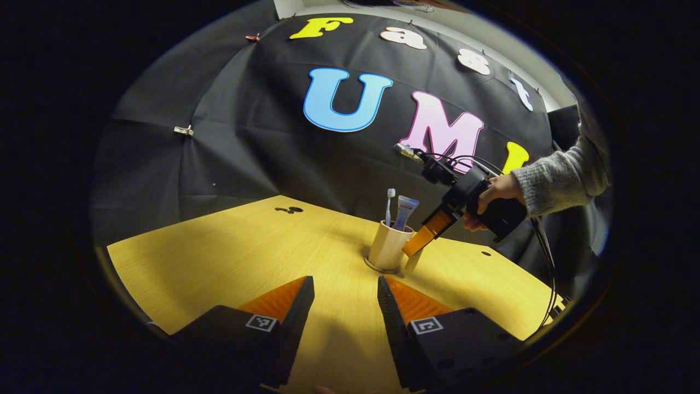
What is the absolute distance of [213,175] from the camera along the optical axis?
578 millimetres

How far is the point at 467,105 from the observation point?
0.51 metres

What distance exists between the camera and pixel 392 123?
1.907ft

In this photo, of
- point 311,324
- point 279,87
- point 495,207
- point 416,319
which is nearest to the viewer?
point 416,319

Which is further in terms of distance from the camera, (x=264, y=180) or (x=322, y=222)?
(x=264, y=180)

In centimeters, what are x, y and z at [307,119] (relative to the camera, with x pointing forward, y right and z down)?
(58.9, -15.8, -35.4)

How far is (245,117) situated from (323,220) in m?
0.59

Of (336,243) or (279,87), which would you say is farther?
(279,87)

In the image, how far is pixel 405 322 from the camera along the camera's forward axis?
7.6 cm

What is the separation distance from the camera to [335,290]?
0.26 metres

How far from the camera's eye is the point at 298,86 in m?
0.54

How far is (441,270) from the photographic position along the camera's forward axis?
1.319ft

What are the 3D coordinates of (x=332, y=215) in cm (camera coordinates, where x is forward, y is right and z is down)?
(67.6, -6.2, 6.4)

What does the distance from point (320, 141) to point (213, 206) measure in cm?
55.7

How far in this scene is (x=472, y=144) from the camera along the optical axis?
561mm

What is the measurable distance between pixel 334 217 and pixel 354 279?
383 mm

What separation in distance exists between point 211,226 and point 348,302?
1.142 feet

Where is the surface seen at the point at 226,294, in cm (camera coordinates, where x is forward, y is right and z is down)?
(16.2, -16.6, 14.3)

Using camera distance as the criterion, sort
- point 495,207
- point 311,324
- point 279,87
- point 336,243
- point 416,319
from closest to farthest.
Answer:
point 416,319 < point 311,324 < point 495,207 < point 336,243 < point 279,87

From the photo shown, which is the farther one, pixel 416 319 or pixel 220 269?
pixel 220 269

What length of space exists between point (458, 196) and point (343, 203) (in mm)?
537

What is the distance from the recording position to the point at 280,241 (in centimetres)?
36.6

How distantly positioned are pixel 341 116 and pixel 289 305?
649 mm
